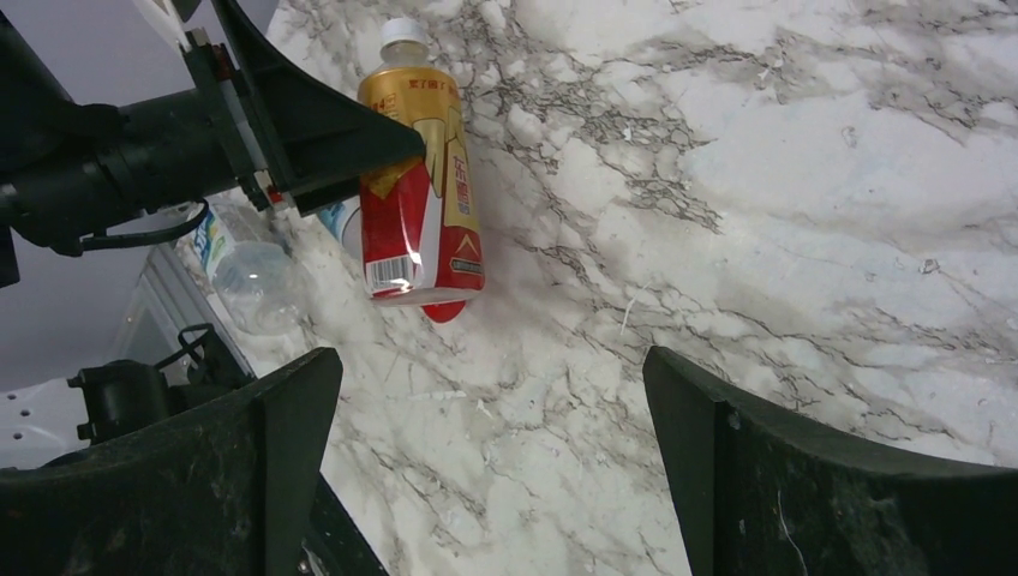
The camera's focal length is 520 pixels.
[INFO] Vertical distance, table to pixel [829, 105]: 0 millimetres.
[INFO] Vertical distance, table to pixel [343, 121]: 143 millimetres.
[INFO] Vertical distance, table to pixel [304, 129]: 160 millimetres.
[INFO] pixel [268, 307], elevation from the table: 35 millimetres.
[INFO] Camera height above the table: 329 millimetres.
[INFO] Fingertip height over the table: 205 millimetres.
